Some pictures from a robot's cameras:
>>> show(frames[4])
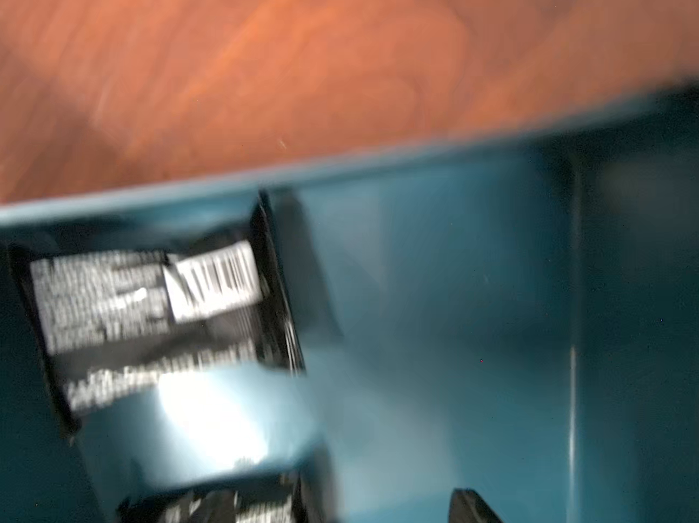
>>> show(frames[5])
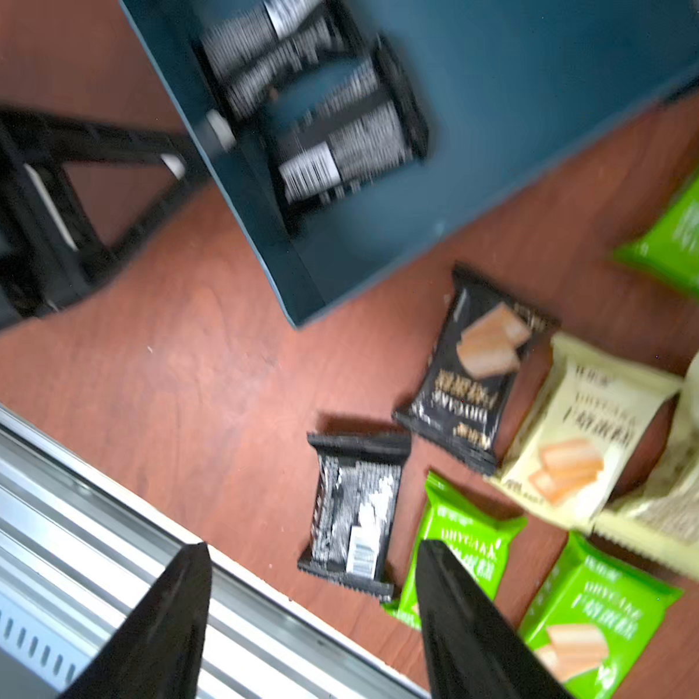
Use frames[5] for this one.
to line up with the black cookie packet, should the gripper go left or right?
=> right
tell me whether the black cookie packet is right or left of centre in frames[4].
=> left
